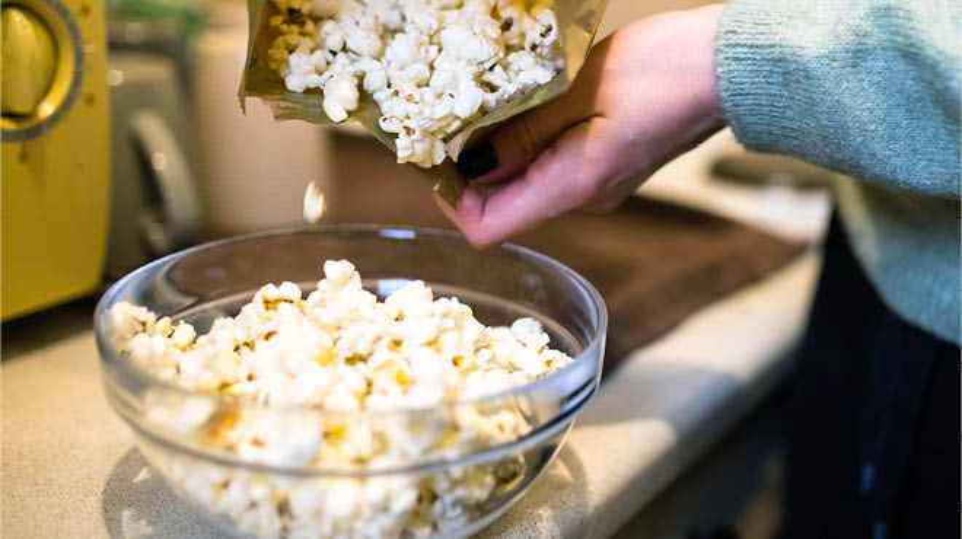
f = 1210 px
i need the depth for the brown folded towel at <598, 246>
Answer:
890 mm
